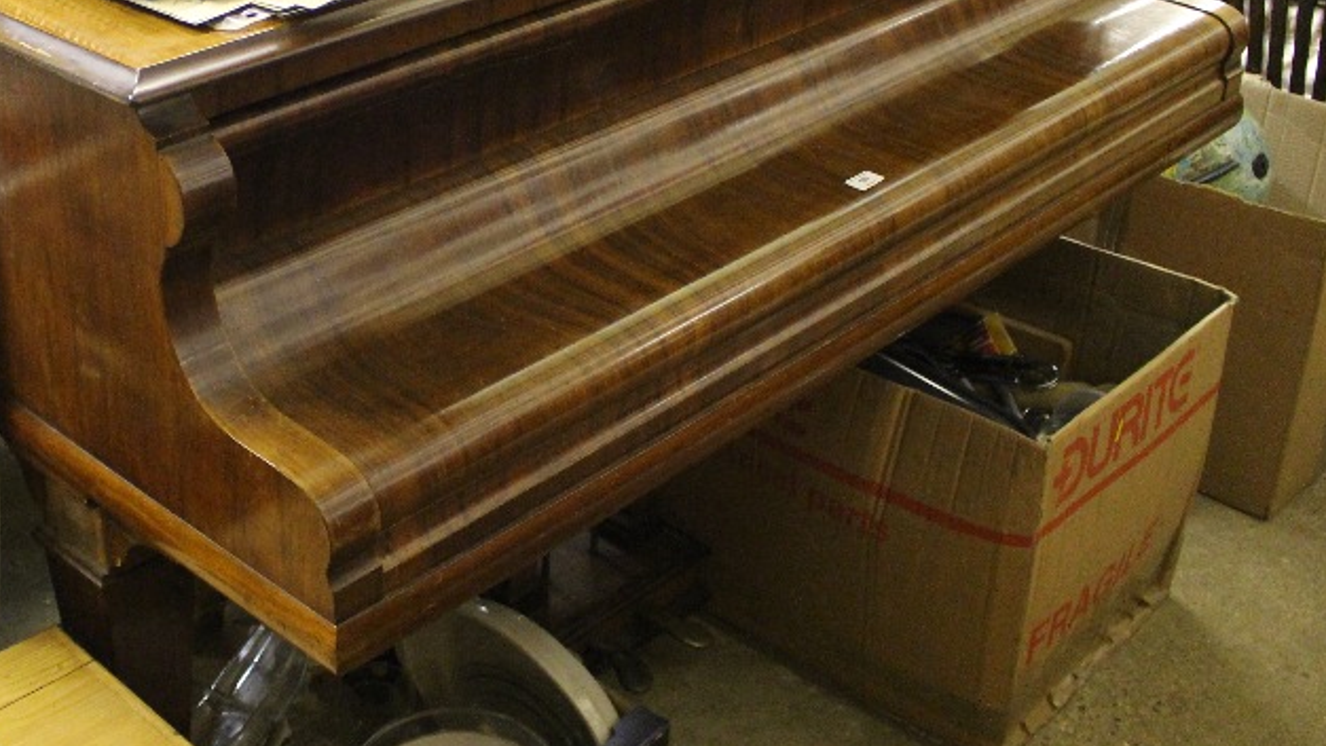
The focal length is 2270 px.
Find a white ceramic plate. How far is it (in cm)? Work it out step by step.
Pixel: (510, 675)
Opposite edges: (417, 630), (614, 725)
Size in pixels = √((614 - 417)² + (725 - 630)²) = 219 px
True size ≈ 21.5 cm
Distance = focal length · true size / size in pixels = 2270 · 21.5 / 219 = 222.9 cm
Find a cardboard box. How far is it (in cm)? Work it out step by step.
Pixel: (973, 512)
Opposite edges: (758, 639), (1223, 356)
Size in pixels = √((1223 - 758)² + (639 - 356)²) = 544 px
True size ≈ 57.0 cm
Distance = focal length · true size / size in pixels = 2270 · 57.0 / 544 = 237.8 cm
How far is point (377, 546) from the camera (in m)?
1.62
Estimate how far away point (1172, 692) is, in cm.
249.2
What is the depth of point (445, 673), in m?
2.32
